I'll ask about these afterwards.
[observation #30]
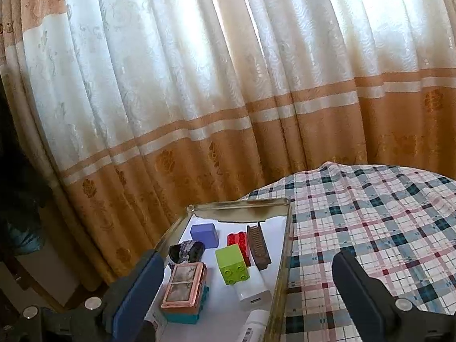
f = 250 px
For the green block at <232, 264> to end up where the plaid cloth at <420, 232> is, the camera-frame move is 27.9 centimetres to the right, 2.3 centimetres up and 1.9 centimetres forward.
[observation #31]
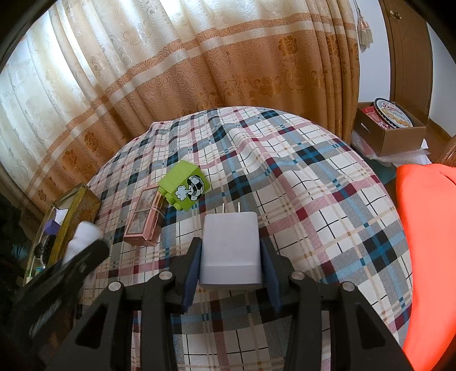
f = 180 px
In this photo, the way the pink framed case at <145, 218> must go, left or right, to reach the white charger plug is right.
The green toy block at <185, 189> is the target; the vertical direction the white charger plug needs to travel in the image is up.
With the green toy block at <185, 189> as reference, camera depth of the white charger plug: closer.
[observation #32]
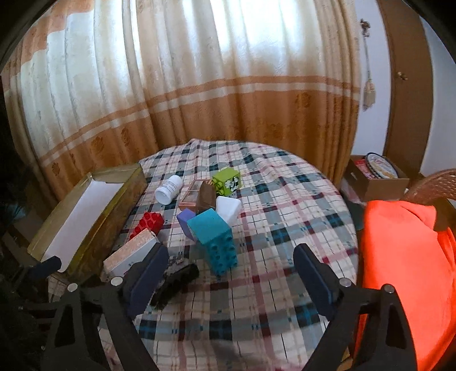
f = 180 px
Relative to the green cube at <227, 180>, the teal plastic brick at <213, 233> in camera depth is closer.
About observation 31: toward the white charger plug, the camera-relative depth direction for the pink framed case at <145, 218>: closer
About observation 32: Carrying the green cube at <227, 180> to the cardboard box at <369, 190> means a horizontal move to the right in the frame.
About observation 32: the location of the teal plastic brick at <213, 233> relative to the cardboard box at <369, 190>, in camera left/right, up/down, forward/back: 70.7 centimetres to the left, 6.7 centimetres down and 50.6 centimetres back
